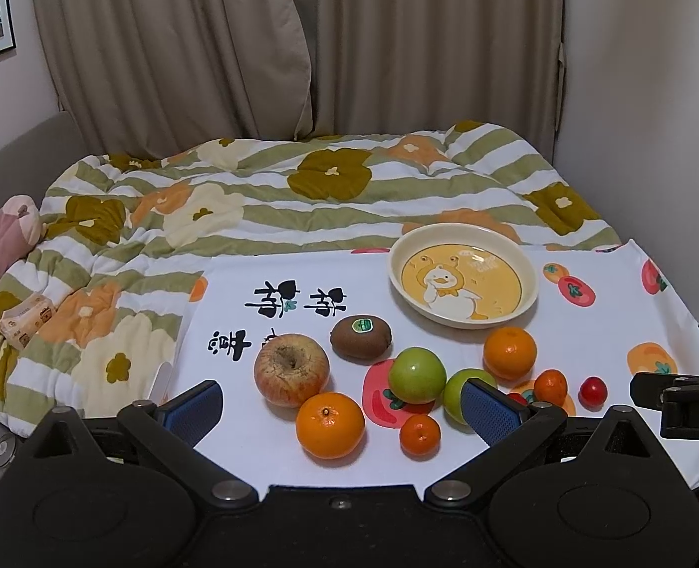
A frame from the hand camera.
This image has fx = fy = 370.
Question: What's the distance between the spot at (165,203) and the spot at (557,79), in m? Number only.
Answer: 1.557

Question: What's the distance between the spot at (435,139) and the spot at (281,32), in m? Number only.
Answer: 0.697

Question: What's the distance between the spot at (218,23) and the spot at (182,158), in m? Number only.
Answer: 0.593

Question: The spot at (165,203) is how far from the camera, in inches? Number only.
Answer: 42.2

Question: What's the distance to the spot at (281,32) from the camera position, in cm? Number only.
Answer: 102.8

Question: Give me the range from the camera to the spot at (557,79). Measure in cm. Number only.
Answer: 118.1

